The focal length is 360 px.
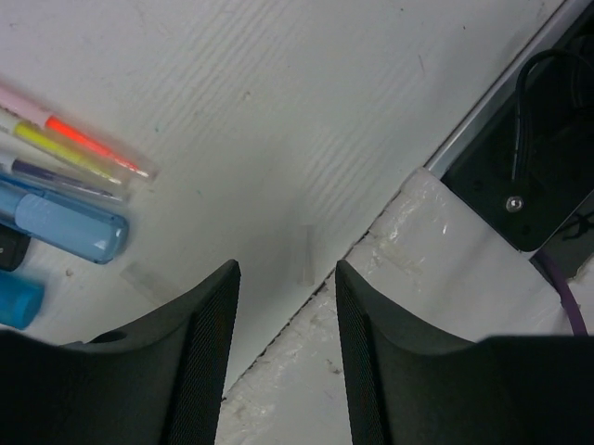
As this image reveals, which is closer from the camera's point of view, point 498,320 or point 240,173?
point 240,173

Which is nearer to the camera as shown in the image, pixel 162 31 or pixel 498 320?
pixel 162 31

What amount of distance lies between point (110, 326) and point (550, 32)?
288 millimetres

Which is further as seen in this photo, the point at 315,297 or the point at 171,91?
the point at 315,297

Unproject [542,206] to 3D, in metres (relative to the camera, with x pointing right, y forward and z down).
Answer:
(0.136, 0.203, -0.011)

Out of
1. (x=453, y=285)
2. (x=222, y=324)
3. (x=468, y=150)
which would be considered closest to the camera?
(x=222, y=324)

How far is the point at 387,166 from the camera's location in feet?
0.655

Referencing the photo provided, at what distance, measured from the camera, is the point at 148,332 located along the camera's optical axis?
0.255ft

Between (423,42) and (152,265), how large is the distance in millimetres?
188

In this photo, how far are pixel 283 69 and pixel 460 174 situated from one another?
0.359ft

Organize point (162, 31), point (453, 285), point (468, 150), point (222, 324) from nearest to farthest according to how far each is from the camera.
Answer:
1. point (222, 324)
2. point (162, 31)
3. point (468, 150)
4. point (453, 285)

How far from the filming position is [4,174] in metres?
0.175

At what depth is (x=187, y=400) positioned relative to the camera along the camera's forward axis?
85 millimetres

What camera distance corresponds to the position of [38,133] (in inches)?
6.89

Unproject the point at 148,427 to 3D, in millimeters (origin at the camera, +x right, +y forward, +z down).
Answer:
(-28, 65, 37)

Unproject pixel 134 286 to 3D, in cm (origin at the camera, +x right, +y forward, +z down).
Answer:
(-9.4, 20.0, 3.4)

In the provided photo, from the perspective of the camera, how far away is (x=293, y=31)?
17.9 cm

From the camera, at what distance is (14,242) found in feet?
0.591

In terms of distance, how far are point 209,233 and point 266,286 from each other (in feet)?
0.146

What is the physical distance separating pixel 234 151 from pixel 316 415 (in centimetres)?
16.8

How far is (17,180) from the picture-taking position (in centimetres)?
17.6

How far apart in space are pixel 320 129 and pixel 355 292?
10.7 centimetres

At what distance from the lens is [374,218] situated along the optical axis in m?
0.205
